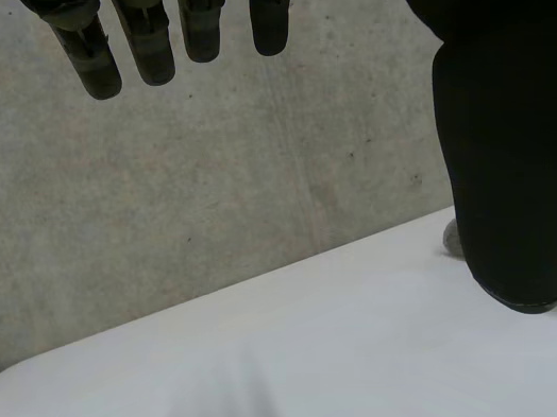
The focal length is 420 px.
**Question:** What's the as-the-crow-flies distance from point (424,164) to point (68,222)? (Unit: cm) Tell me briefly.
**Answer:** The real-world distance between point (424,164) and point (68,222) is approximately 61.3cm.

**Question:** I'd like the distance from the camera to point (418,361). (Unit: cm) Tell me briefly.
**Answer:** The distance from the camera to point (418,361) is 39.8cm.

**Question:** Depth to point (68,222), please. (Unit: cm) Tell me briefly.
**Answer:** The z-distance from the camera to point (68,222) is 64.0cm.

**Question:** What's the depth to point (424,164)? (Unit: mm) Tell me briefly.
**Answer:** Point (424,164) appears at a camera distance of 767mm.

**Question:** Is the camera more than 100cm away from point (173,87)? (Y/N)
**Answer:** N

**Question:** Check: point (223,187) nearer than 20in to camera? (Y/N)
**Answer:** N

